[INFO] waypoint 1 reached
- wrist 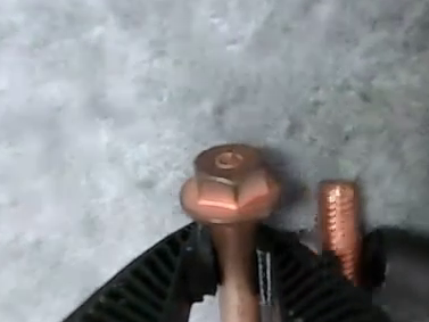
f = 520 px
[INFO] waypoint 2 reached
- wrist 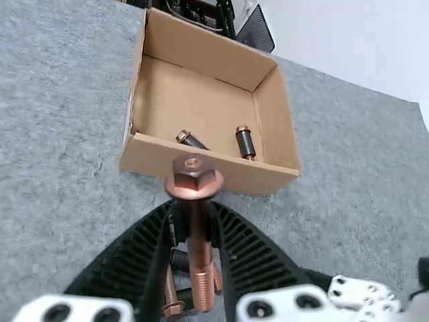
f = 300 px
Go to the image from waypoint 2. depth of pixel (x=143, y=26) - 36.1 cm
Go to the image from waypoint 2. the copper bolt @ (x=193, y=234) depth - 12.3 cm
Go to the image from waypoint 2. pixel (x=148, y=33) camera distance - 38.3 cm
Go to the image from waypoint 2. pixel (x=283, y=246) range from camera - 34.8 cm
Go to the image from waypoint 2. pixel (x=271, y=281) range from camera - 8.4 cm
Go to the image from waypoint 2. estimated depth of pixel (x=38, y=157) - 29.8 cm
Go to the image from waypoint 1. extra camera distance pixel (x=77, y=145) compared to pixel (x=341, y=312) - 2.1 cm
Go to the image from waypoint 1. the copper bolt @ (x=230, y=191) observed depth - 9.9 cm
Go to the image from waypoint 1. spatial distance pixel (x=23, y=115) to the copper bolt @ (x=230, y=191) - 4.8 cm
